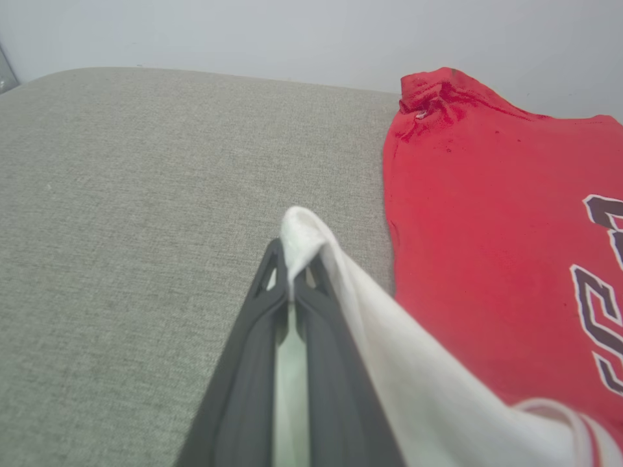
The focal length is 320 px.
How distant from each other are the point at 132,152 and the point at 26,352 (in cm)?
14.6

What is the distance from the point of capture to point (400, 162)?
0.770ft

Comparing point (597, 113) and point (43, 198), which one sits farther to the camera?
point (597, 113)

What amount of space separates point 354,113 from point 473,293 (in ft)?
0.659

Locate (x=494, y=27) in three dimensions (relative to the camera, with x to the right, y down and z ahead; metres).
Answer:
(0.271, -0.305, 0.451)

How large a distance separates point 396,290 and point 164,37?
57.3 centimetres

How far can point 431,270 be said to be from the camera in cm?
16.9

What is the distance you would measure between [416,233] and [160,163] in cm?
17.5

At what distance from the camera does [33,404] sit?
11.7 cm

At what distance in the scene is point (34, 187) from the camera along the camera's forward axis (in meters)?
0.193

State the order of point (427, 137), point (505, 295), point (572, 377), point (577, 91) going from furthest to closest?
point (577, 91) → point (427, 137) → point (505, 295) → point (572, 377)

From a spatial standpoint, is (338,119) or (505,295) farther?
(338,119)

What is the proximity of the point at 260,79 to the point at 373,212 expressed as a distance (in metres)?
0.243

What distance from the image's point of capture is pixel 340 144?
250 millimetres

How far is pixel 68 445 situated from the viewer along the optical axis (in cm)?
11.1

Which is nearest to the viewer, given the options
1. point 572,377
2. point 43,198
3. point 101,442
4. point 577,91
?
point 101,442

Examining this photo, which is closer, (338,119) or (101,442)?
(101,442)

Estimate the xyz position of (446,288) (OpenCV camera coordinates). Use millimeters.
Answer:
(68, 28, 162)

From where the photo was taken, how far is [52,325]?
0.446 feet

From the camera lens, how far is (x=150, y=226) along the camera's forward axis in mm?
176

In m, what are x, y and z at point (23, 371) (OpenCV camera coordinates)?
(-0.118, 0.057, 0.123)

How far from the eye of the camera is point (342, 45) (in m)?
0.490

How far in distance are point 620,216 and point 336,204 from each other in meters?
0.198
